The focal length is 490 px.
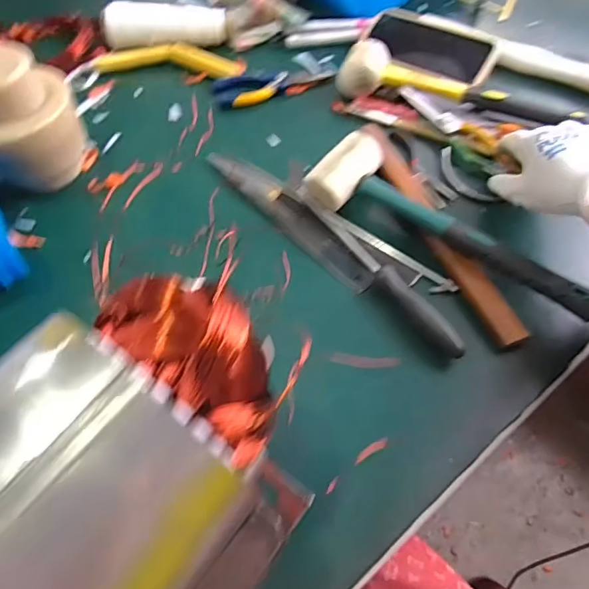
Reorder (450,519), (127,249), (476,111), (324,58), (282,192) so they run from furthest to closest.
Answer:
(450,519) > (324,58) > (476,111) > (282,192) > (127,249)

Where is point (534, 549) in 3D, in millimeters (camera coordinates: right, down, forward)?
(506, 537, 1026)

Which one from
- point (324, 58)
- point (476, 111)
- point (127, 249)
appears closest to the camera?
point (127, 249)

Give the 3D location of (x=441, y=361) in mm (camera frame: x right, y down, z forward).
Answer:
(125, 57, 415)

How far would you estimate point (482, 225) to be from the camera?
505 mm

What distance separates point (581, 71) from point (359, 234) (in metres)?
0.370

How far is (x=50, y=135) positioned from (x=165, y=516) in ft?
1.351

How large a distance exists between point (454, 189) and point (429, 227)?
0.088 m

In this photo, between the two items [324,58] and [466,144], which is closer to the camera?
[466,144]

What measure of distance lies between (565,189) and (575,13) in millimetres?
1061

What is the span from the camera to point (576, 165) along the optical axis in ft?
1.307

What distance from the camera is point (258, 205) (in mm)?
506

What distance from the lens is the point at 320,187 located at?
0.475 m

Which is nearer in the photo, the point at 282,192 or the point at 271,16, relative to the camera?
the point at 282,192

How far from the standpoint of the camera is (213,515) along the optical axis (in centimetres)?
23.1

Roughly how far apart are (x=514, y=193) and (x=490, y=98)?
173 millimetres

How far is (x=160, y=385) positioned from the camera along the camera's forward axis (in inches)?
9.10

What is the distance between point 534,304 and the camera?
0.445m

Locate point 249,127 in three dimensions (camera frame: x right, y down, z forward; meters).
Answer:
(-0.054, -0.200, 0.586)

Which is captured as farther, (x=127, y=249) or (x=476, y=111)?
(x=476, y=111)

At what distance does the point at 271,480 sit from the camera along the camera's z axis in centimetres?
34.1

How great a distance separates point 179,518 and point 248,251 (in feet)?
0.949

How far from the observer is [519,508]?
1.062 meters
